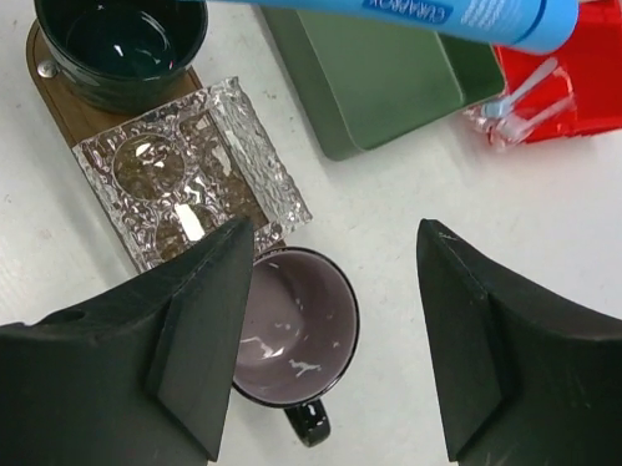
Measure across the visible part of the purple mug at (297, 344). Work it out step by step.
Actual size ≈ 8.9 cm
Edge pixels: (285, 411), (315, 253)
Size in pixels = √((315 − 285)² + (411 − 253)²) = 161 px
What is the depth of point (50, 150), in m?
0.341
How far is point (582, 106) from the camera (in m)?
0.576
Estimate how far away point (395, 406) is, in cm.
42.7
